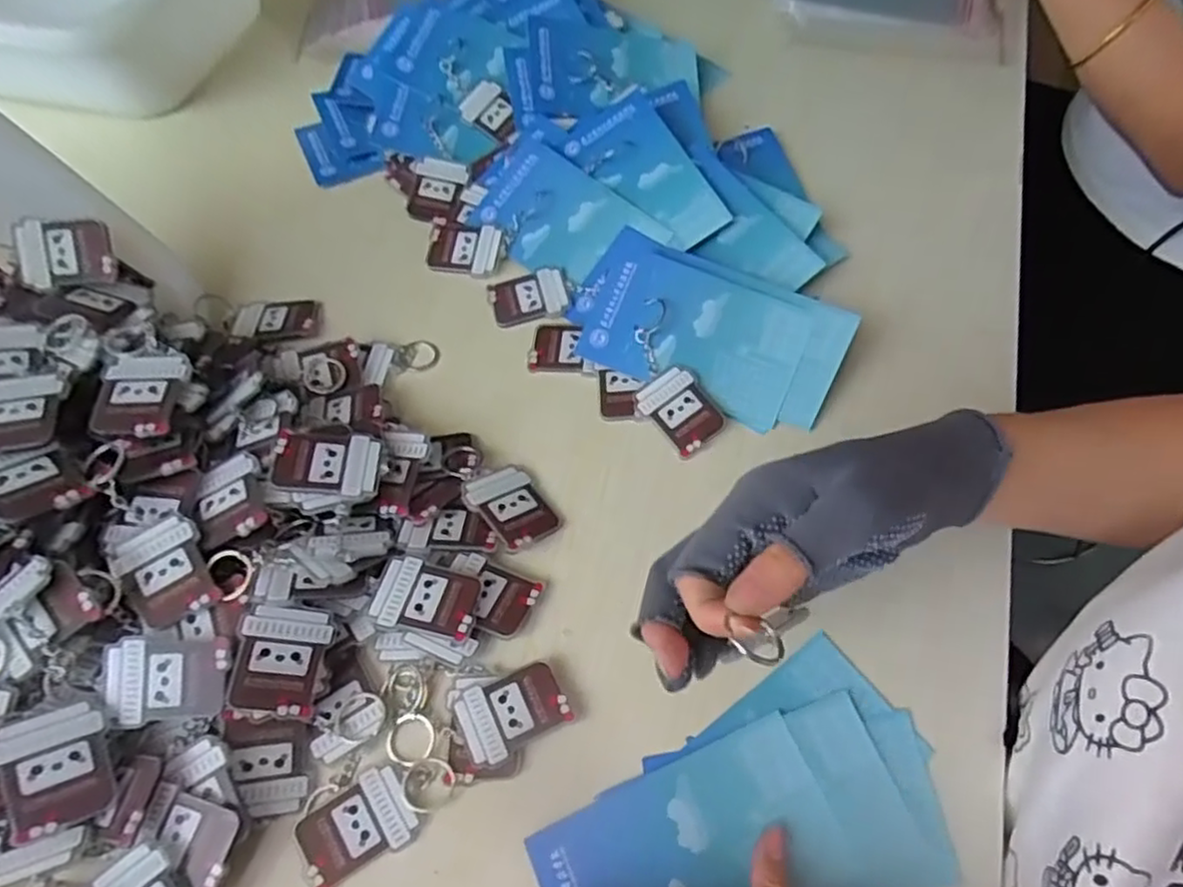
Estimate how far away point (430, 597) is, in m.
0.36
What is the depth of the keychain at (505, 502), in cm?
39.9
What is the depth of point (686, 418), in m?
0.42
